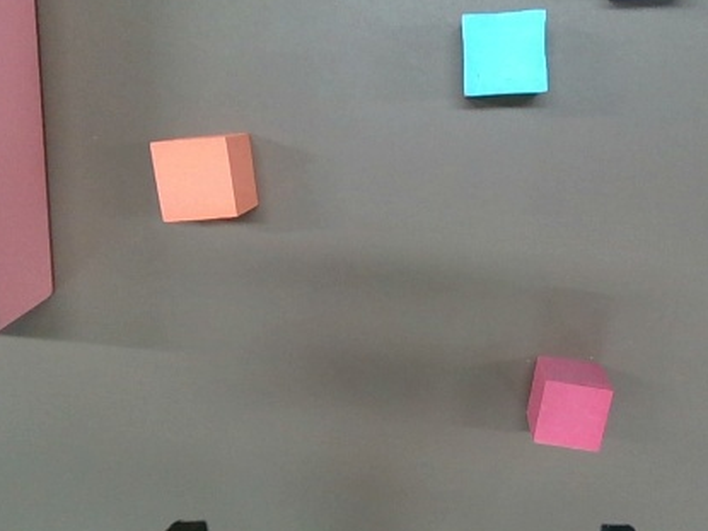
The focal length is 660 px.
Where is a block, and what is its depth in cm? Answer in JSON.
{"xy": [207, 180], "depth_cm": 50.8}
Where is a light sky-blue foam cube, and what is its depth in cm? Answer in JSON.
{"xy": [502, 43], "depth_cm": 48.3}
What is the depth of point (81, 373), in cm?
61.8
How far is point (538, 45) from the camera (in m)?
0.483
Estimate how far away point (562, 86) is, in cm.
54.6
